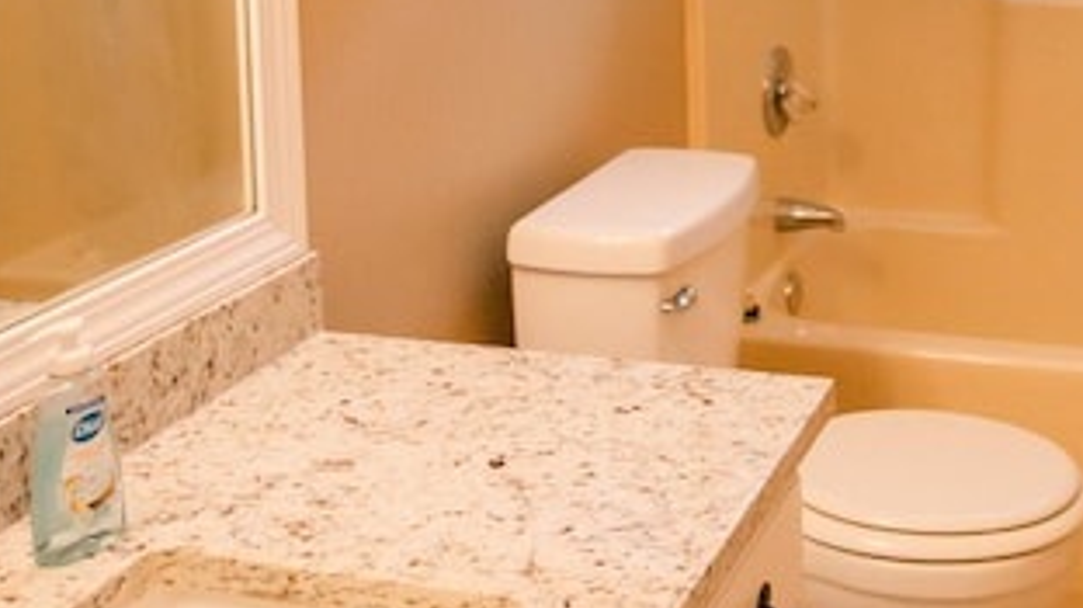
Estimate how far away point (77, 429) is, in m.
1.19
